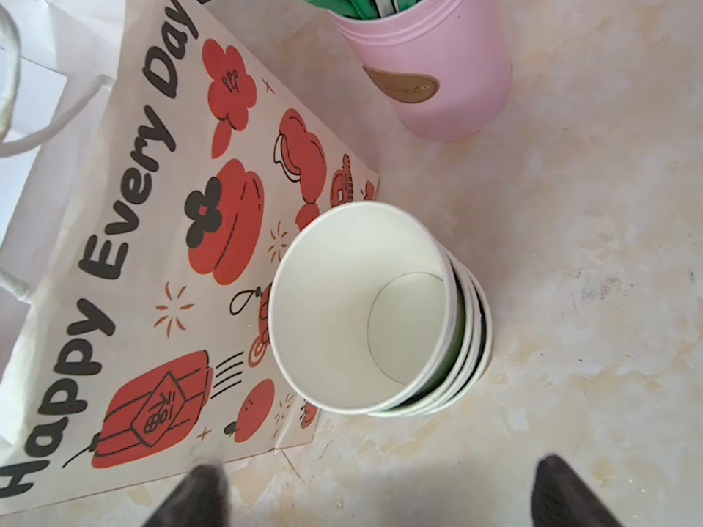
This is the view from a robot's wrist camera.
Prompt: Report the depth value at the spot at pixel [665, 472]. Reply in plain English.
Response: About 303 mm from the camera.

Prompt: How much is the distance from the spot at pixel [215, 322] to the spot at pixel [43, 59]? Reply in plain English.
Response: approx 168 mm

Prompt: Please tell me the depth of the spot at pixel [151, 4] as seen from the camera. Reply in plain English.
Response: The camera is 189 mm from the spot at pixel [151, 4].

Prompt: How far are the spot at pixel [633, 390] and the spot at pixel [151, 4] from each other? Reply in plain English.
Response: Looks like 335 mm.

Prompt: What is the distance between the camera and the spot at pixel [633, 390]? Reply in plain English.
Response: The depth is 316 mm.

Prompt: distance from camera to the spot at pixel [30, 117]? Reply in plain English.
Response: Around 269 mm.

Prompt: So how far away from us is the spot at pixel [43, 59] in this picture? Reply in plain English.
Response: Estimated at 269 mm.

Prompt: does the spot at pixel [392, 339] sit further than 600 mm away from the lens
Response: No.

